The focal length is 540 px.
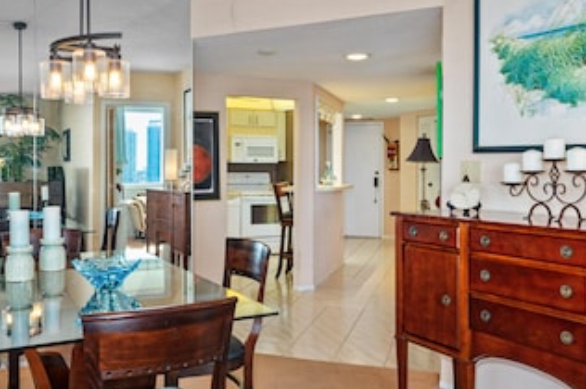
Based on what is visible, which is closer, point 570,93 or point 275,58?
point 570,93

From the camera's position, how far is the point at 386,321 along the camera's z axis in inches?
188

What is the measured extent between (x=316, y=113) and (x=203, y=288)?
146 inches

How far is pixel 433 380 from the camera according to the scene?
349 cm

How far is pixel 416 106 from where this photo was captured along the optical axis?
8.55 metres

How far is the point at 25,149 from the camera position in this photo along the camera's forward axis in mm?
3475

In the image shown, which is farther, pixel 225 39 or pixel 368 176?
pixel 368 176

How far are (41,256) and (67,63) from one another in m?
0.97

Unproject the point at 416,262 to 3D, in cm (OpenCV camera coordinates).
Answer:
(61, 34, 284)

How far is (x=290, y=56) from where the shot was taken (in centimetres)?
461

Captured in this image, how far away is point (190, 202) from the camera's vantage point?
4172 millimetres

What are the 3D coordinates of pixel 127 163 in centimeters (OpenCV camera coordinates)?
(-125, -23, 395)

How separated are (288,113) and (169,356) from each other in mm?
7514

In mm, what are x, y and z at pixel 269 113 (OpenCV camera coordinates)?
(-401, -1293, 8599)

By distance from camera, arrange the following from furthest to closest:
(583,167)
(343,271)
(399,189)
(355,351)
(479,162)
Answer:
(399,189), (343,271), (355,351), (479,162), (583,167)

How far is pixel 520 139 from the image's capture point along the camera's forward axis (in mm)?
2872

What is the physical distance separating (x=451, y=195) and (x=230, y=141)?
591 cm

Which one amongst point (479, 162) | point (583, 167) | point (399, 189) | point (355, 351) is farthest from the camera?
point (399, 189)

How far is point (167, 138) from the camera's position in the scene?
411cm

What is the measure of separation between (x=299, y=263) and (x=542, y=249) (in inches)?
147

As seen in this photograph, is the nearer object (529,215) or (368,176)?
(529,215)

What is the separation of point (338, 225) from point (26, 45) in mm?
4335

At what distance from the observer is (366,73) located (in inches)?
215
